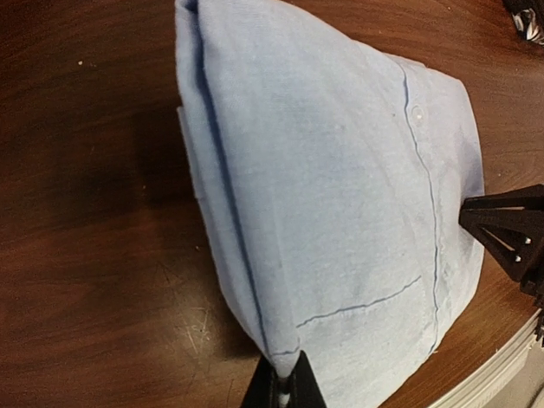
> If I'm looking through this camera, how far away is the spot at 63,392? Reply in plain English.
The spot at 63,392 sits 14.8 cm from the camera.
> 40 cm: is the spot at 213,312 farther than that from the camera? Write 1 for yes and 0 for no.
0
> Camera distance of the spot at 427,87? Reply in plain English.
The spot at 427,87 is at a depth of 19.8 cm.
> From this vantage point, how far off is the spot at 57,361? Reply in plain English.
The range from the camera to the spot at 57,361 is 14.7 cm.
